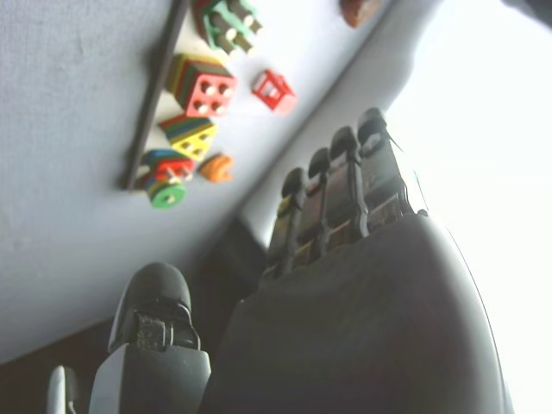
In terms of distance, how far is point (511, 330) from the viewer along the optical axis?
471mm

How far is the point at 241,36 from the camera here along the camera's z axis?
195 millimetres

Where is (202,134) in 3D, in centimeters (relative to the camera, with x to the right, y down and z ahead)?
(-8.3, -7.3, 25.7)

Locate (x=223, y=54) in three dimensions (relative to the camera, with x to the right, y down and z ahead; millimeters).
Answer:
(-56, -130, 227)

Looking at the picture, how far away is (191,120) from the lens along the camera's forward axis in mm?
251

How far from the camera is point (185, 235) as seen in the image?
0.52 m

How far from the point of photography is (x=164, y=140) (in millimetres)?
262

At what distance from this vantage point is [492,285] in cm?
47.5

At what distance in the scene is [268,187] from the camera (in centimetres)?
59.4

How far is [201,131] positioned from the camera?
252 millimetres

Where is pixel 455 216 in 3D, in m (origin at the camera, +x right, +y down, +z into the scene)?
(0.287, 0.004, 0.490)

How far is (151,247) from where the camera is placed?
1.523ft

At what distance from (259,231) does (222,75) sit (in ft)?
1.44
